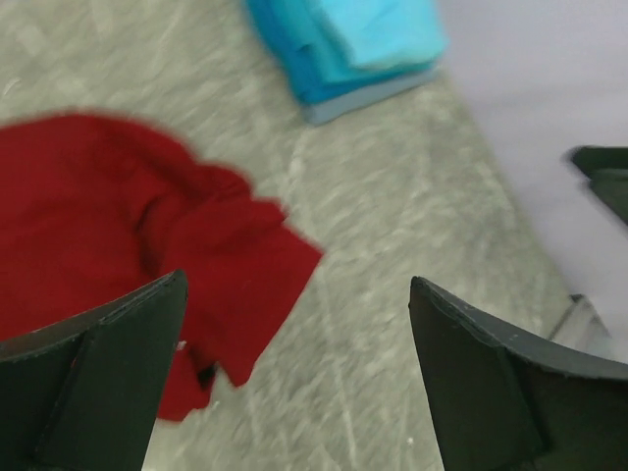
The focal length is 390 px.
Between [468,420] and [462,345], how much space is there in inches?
0.69

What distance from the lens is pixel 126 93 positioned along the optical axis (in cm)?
40.0

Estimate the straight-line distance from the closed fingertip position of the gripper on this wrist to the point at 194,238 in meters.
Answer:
0.234

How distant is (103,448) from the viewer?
92 millimetres

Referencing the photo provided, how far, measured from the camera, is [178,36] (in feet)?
1.453

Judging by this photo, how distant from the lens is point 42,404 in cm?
7.1

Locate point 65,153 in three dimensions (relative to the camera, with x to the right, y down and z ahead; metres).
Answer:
(-0.214, -0.073, 0.330)

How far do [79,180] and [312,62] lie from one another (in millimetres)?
279

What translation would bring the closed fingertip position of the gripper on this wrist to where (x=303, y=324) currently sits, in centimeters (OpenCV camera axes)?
(-0.4, 8.0, 28.5)

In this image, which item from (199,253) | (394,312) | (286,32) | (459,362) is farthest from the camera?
(394,312)

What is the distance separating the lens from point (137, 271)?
336 millimetres

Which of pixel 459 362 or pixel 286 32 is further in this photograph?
pixel 286 32

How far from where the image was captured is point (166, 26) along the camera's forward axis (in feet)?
1.441

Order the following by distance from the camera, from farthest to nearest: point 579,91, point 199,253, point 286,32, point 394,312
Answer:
point 579,91 → point 394,312 → point 286,32 → point 199,253

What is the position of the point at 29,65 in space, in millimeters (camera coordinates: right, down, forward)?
(-271, -166, 364)

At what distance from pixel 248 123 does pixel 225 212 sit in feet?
0.454

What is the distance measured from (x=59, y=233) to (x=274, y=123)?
267 mm

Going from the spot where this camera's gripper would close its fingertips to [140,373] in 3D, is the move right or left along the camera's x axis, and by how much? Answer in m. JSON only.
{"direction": "left", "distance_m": 0.044}

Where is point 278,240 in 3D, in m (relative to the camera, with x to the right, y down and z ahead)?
(-0.037, 0.003, 0.417)

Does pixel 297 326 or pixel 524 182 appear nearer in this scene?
pixel 297 326

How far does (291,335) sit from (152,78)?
320mm

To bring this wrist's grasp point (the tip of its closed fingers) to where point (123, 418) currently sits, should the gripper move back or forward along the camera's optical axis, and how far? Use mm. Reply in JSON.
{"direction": "back", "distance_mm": 49}

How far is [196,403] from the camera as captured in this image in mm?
342

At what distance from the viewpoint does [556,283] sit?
0.674 m

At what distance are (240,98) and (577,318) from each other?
26.46 inches

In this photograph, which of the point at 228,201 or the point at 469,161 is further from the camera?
the point at 469,161

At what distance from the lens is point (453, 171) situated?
613 millimetres
